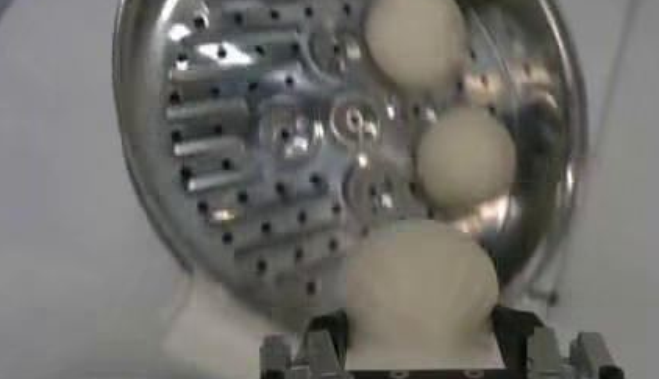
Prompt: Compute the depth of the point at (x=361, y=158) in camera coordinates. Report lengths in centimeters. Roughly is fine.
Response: 37

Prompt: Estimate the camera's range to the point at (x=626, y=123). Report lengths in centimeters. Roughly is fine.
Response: 59

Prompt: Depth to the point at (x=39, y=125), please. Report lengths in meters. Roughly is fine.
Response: 0.45

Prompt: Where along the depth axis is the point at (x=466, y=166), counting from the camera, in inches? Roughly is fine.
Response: 13

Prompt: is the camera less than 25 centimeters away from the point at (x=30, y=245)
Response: No

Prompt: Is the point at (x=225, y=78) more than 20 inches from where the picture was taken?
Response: No

